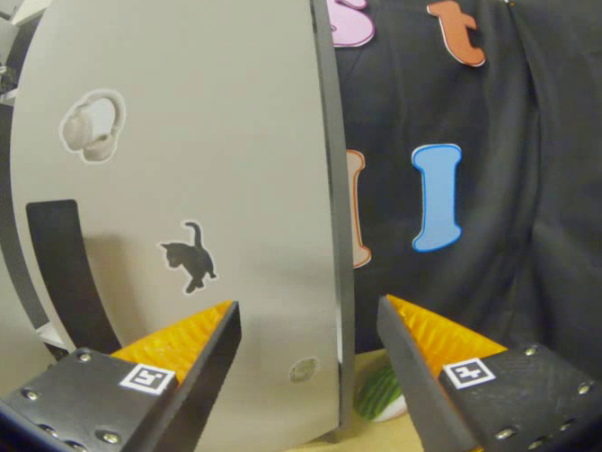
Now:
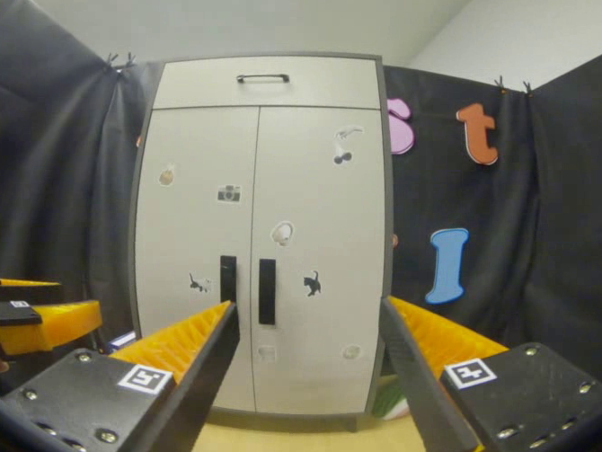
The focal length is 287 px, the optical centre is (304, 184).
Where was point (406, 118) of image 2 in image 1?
[361, 7]
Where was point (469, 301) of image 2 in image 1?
[469, 246]
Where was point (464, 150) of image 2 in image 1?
[442, 47]
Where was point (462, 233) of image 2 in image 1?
[452, 150]
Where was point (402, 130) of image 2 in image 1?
[356, 19]
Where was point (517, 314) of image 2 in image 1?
[527, 263]
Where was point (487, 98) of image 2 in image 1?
out of view
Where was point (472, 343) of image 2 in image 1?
on the gripper
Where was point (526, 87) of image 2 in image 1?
out of view
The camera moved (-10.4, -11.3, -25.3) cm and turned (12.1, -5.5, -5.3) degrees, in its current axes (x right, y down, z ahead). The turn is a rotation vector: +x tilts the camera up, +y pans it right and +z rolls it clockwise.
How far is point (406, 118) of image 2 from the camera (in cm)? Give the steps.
Match in image 1: (361, 7)
Lens distortion: too large to triangulate
Depth by eye ≈ 97.6 cm
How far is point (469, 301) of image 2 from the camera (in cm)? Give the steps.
Match in image 1: (469, 246)
Lens distortion: too large to triangulate
Depth by eye ≈ 86.9 cm
